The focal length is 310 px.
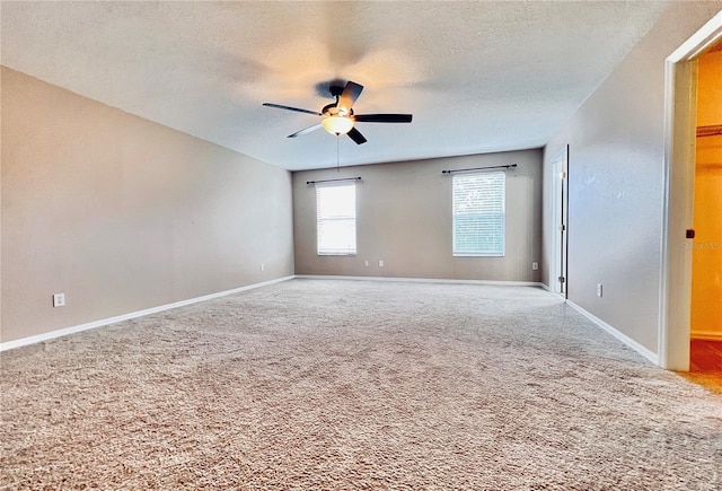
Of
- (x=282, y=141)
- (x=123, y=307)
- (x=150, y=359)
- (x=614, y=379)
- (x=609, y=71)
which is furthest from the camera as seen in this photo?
(x=282, y=141)

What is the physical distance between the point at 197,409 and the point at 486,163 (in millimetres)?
5685

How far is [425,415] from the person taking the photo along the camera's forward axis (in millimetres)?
1538

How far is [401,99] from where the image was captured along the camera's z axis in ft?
11.1

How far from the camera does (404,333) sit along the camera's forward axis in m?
2.90

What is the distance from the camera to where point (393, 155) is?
5777 millimetres

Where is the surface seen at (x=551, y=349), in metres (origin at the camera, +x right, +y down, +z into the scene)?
(1.51, 0.82, 2.43)

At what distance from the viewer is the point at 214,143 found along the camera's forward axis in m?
4.89

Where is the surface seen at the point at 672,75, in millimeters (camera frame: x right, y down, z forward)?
(2037, -1113, 2004)

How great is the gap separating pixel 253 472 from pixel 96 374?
1688 mm

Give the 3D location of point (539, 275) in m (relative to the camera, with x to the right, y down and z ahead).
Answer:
(3.19, 0.54, 5.47)

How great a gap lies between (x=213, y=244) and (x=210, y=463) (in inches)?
164

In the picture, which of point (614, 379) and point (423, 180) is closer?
point (614, 379)

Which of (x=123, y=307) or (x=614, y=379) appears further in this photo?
(x=123, y=307)

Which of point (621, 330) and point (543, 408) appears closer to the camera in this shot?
point (543, 408)

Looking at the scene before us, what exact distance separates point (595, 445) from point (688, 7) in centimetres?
257

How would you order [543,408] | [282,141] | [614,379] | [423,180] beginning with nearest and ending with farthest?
1. [543,408]
2. [614,379]
3. [282,141]
4. [423,180]

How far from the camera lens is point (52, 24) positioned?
2.12 meters

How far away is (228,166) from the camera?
5.19 metres

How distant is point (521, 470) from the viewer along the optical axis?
3.84 feet

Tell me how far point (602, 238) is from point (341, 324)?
2681 mm

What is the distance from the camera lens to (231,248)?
5.29 meters

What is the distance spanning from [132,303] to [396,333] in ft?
10.5
